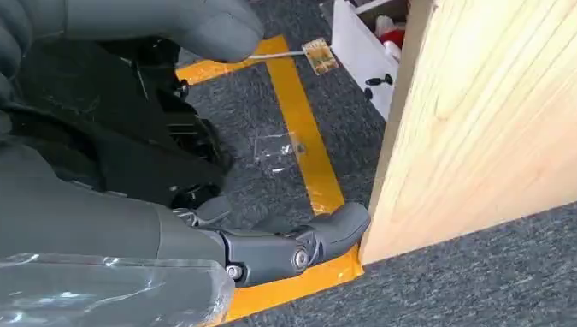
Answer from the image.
Where in the image can you see a wooden panel? It may not be in the frame, in which case answer "not visible".
Answer: (503,90)
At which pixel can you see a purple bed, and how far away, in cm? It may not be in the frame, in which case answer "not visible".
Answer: not visible
depth from camera for the spot at (262,156)
Answer: Approx. 78.0 cm.
